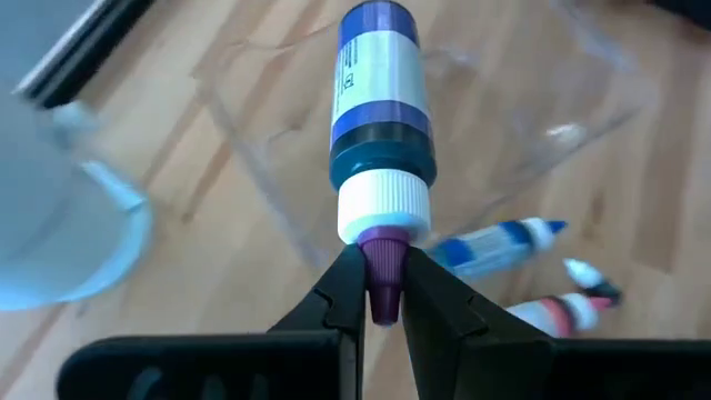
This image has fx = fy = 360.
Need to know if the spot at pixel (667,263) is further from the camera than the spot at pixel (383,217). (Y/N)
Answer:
Y.
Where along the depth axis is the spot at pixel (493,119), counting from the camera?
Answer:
The estimated depth of the spot at pixel (493,119) from the camera is 34.2cm.
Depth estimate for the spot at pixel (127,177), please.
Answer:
From the look of it, the spot at pixel (127,177) is 28.8cm from the camera.
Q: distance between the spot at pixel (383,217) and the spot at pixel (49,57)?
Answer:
The estimated distance from the spot at pixel (49,57) to the spot at pixel (383,217) is 33.9cm.
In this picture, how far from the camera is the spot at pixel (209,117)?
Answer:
The camera sees the spot at pixel (209,117) at a depth of 31.0cm.
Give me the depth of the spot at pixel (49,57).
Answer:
Looking through the camera, the spot at pixel (49,57) is about 28.5cm away.
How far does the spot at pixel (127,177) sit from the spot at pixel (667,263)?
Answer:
The spot at pixel (667,263) and the spot at pixel (127,177) sit about 47.2cm from each other.
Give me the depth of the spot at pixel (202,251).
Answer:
Looking through the camera, the spot at pixel (202,251) is about 28.0cm away.
